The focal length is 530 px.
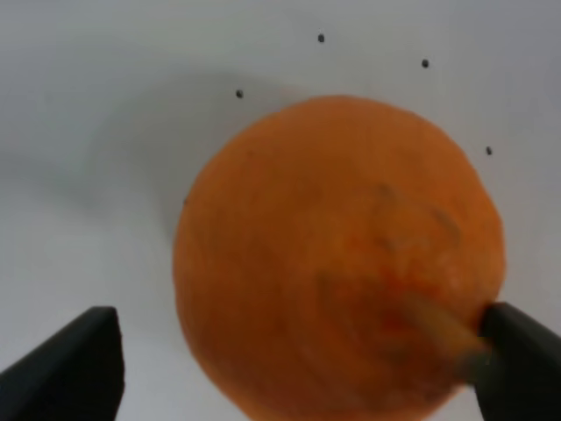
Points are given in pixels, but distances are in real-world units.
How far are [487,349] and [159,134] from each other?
0.11 meters

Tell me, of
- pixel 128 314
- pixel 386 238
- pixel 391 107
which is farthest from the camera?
pixel 128 314

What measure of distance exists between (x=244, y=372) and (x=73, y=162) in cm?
9.7

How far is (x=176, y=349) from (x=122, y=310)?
0.02m

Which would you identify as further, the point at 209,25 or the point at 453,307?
the point at 209,25

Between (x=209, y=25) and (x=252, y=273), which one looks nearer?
(x=252, y=273)

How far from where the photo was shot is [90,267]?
0.17m

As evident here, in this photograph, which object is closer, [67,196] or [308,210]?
[308,210]

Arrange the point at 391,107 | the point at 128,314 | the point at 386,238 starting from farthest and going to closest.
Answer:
the point at 128,314, the point at 391,107, the point at 386,238

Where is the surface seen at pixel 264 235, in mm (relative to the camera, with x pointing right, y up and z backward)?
(-4, -4, -105)

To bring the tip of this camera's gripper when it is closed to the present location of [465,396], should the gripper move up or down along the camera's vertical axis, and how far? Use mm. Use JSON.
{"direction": "down", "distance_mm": 26}

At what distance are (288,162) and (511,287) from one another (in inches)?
3.75

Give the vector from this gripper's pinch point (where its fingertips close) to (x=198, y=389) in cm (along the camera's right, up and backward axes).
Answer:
(-3.1, -2.5, -4.3)

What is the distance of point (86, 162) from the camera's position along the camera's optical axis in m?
0.17

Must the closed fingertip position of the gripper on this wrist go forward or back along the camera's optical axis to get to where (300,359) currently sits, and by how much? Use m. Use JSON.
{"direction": "back", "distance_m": 0.022}

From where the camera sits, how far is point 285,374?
0.10 metres

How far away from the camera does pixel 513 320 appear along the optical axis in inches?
4.28

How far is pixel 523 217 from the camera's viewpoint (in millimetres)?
166

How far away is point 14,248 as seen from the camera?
16.9 centimetres

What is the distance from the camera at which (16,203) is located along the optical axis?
0.17 metres

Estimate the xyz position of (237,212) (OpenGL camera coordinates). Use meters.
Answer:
(-0.010, 0.000, -0.110)

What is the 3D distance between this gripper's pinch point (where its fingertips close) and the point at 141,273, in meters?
0.07

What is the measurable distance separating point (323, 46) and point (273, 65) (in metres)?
0.02

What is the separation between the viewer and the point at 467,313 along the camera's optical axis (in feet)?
0.34

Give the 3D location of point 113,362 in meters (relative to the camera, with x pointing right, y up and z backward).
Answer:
(-0.036, -0.031, -0.112)

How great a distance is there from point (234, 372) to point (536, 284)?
0.10 metres

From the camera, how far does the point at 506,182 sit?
0.17 metres
